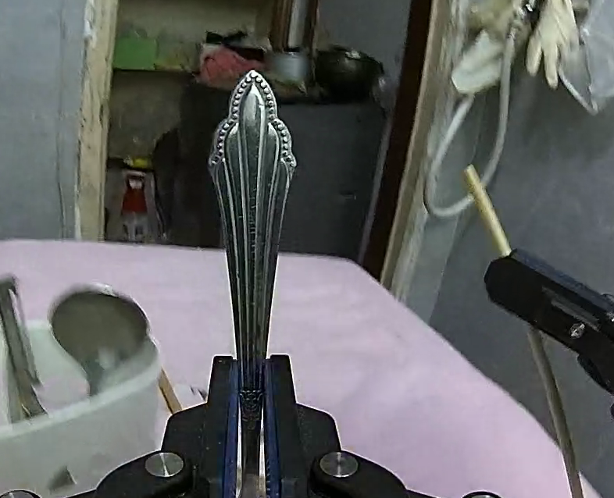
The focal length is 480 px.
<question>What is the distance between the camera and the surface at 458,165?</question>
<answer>42.6 inches.</answer>
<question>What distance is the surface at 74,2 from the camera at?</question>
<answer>25.3 inches.</answer>
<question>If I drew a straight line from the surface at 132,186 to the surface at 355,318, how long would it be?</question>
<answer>56.5 inches.</answer>
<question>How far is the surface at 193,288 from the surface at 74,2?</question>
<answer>21.3 inches.</answer>
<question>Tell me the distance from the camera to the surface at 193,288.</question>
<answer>18.9 inches.</answer>
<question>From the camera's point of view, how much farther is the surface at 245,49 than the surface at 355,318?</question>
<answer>54.0 inches.</answer>
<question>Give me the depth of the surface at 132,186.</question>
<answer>67.3 inches.</answer>
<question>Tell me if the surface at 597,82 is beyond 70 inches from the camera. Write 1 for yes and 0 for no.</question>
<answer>0</answer>
